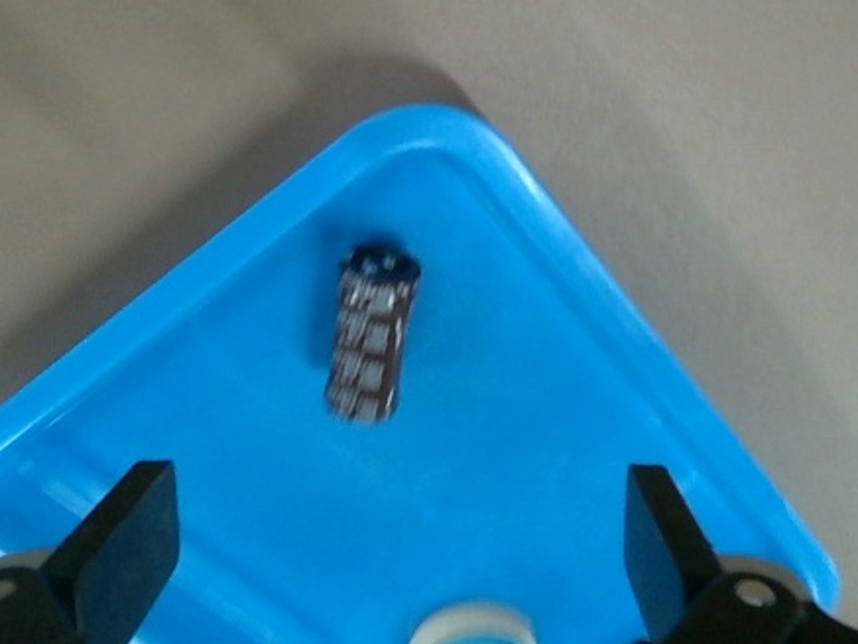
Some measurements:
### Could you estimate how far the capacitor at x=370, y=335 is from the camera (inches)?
Depth: 11in.

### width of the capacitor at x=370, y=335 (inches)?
Close to 1in.

